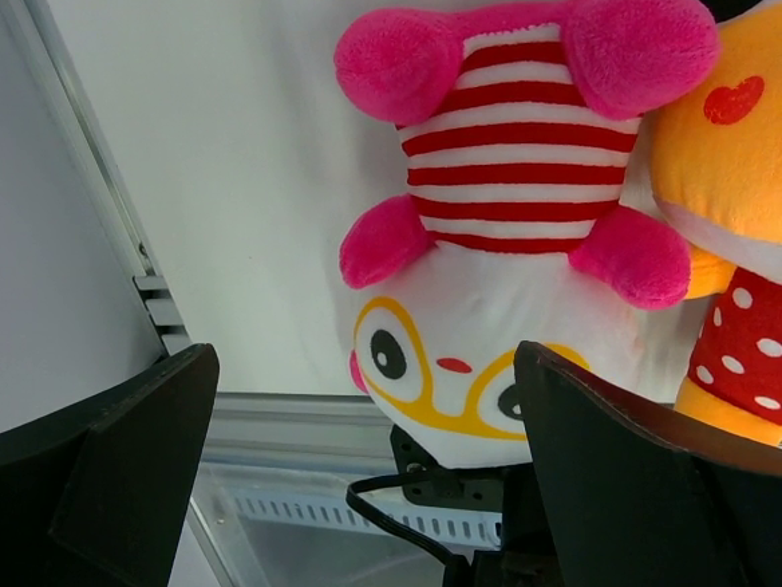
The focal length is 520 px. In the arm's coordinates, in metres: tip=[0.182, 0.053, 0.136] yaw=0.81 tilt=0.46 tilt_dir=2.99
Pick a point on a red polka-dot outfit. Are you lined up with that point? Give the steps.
Red polka-dot outfit: at (735, 362)
Where the gripper would land: (410, 261)
Error right in the picture: about 0.127 m
Error up in the picture: about -0.036 m
Picture right, in the arm's axes = (cos(yaw), sin(yaw)) = (cos(0.81), sin(0.81)) = (0.689, 0.724)
Picture up, in the arm's axes = (-sin(yaw), cos(yaw)) = (-0.724, 0.689)
Move = error right * picture right + error up * picture up = 0.127 * (0.689, 0.724) + (-0.036) * (-0.724, 0.689) = (0.114, 0.067) m
Target = tip + move = (0.182, 0.053) + (0.114, 0.067) = (0.296, 0.120) m
Length of the move = sqrt(0.114^2 + 0.067^2) = 0.132 m
Lined up (within 0.02 m)? 0.132 >= 0.02, so no
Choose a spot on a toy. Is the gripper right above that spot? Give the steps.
Toy: at (509, 244)
Where the gripper would land: (410, 261)
Error right in the picture: about 0.036 m
Error up in the picture: about 0.015 m
Picture right, in the arm's axes = (cos(yaw), sin(yaw)) = (cos(0.81), sin(0.81)) = (0.689, 0.724)
Picture up, in the arm's axes = (-sin(yaw), cos(yaw)) = (-0.724, 0.689)
Move = error right * picture right + error up * picture up = 0.036 * (0.689, 0.724) + 0.015 * (-0.724, 0.689) = (0.014, 0.036) m
Target = tip + move = (0.182, 0.053) + (0.014, 0.036) = (0.196, 0.089) m
Length of the move = sqrt(0.014^2 + 0.036^2) = 0.039 m
Lined up (within 0.02 m)? 0.039 >= 0.02, so no
